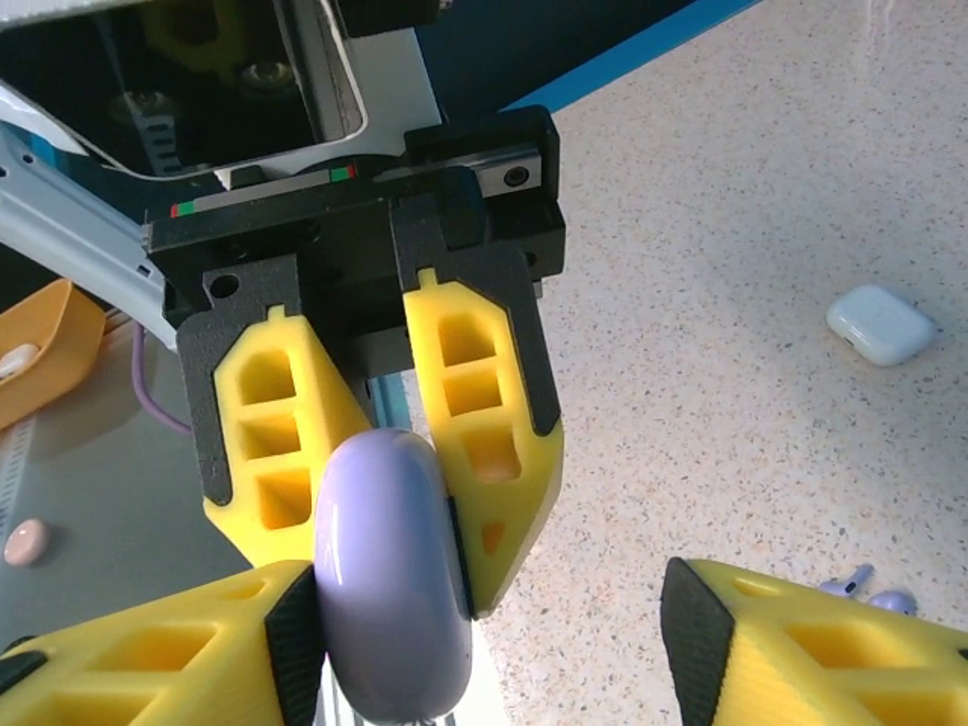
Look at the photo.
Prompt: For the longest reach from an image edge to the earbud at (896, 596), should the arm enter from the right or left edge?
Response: left

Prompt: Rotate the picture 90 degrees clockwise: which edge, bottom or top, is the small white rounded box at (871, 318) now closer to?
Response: bottom

